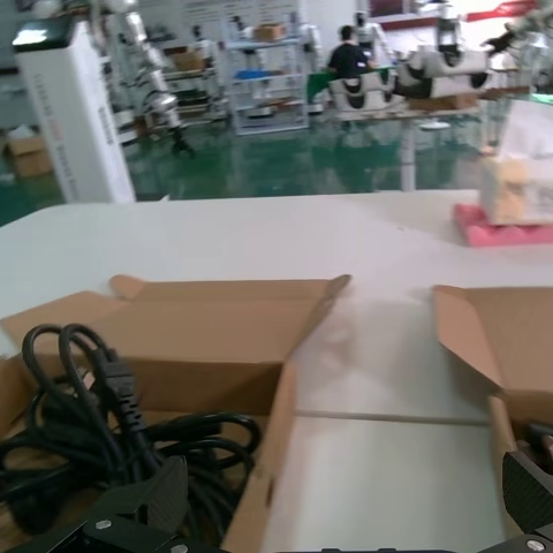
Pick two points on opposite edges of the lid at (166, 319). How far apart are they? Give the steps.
Physical span ≈ 28.9 cm
Opposite edges: (5, 318), (320, 320)
Span in pixels = √((320 − 5)² + (320 − 318)²) = 315 px
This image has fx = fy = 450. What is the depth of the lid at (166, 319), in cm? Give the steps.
Depth = focal length × physical span / span in pixels = 450 × 28.9 / 315 = 41.3 cm
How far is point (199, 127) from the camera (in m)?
6.115
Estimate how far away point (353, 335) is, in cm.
44.3
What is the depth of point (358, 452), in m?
0.318
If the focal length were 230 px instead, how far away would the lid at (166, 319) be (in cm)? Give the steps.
Depth = focal length × physical span / span in pixels = 230 × 28.9 / 315 = 21.1 cm
